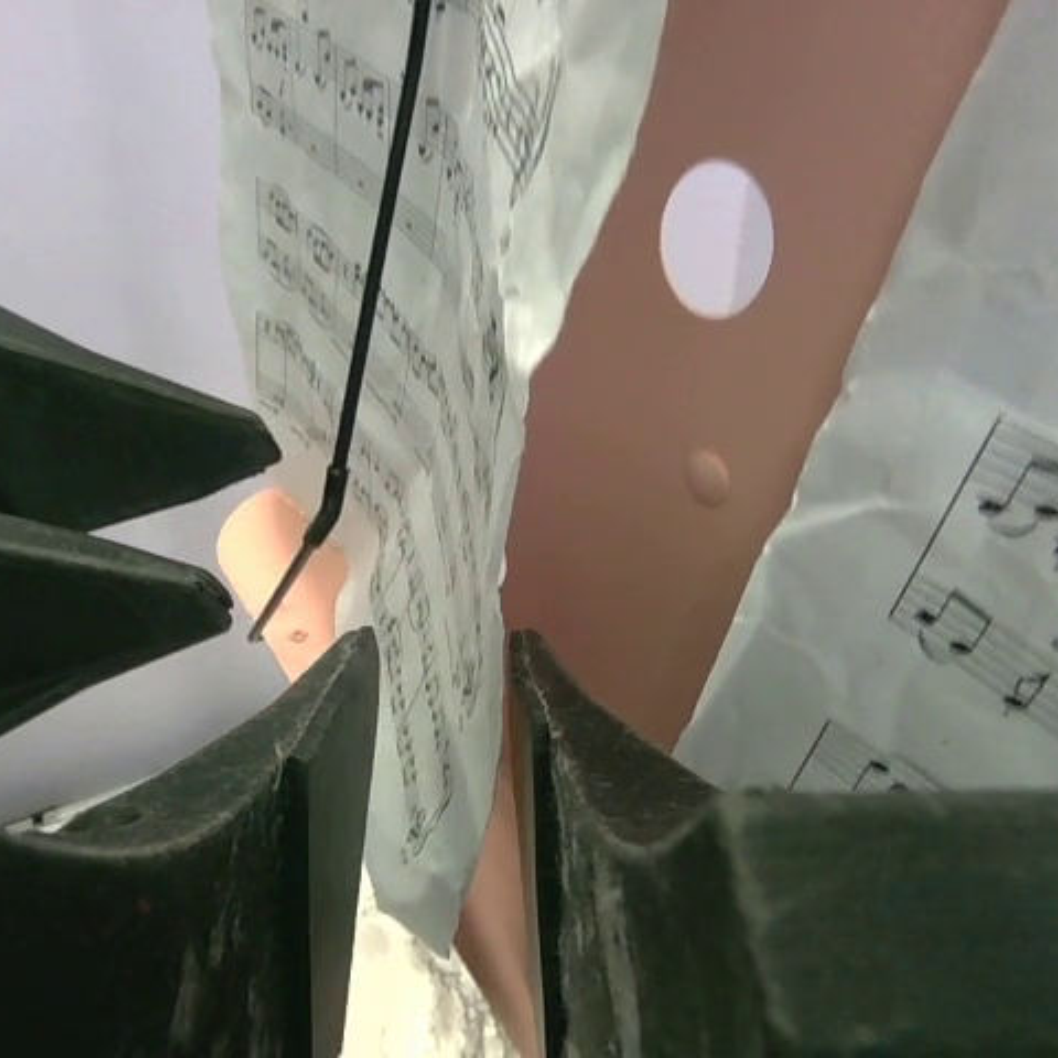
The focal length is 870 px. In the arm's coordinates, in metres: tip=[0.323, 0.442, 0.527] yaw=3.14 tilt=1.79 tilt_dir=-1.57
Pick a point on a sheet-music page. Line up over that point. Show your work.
Sheet-music page: pixel (538, 126)
Going straight down, the gripper lands at: (440, 668)
Error right in the image ≈ 0.015 m
Error up in the image ≈ 0.014 m
Image right, in the arm's axes = (cos(yaw), sin(yaw)) = (cos(3.14), sin(3.14)) = (-1.000, 0.002)
Image up, in the arm's axes = (-sin(yaw), cos(yaw)) = (-0.002, -1.000)
Move = error right × image right + error up × image up = 0.015 × (-1.000, 0.002) + 0.014 × (-0.002, -1.000) = (-0.015, -0.014) m
Goal = tip + move = (0.323, 0.442) + (-0.015, -0.014) = (0.308, 0.428) m
Distance to move = √((-0.015)² + (-0.014)²) = 0.021 m
Lined up already (within 0.02 m)? 0.021 ≥ 0.02, so no
